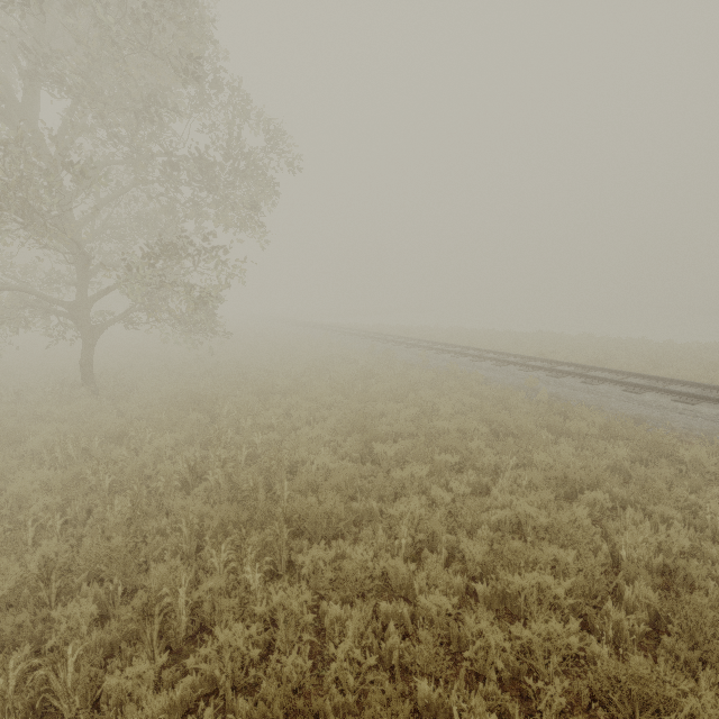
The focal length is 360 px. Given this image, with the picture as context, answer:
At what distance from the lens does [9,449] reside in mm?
8461

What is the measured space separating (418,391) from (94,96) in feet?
40.9

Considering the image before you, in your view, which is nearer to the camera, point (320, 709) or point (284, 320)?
point (320, 709)

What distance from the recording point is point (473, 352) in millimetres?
18438

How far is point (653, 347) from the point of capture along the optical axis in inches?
796

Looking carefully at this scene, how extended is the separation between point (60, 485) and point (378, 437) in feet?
19.3

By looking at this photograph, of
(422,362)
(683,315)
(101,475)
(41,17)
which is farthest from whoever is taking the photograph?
(683,315)

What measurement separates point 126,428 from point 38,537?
3897 millimetres

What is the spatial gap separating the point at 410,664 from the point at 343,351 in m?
17.7

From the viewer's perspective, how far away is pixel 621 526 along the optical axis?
5.41 meters

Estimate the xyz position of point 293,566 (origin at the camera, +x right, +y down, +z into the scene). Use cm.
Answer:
(-92, 290, 503)

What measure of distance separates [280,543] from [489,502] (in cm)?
345

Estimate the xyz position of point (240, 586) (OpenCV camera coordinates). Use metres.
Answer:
(-1.38, 2.65, 4.18)

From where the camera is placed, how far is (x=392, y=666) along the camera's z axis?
3664 millimetres

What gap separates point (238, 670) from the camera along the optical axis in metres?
3.65

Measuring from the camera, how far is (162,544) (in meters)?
5.09

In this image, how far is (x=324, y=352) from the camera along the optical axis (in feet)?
69.8

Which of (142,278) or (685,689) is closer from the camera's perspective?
(685,689)

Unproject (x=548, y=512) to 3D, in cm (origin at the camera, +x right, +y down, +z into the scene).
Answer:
(305, 247, 580)

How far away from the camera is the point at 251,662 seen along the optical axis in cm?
373

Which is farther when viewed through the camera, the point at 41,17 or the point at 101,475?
the point at 41,17

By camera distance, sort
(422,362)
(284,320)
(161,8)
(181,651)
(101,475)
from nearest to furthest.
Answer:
1. (181,651)
2. (101,475)
3. (161,8)
4. (422,362)
5. (284,320)
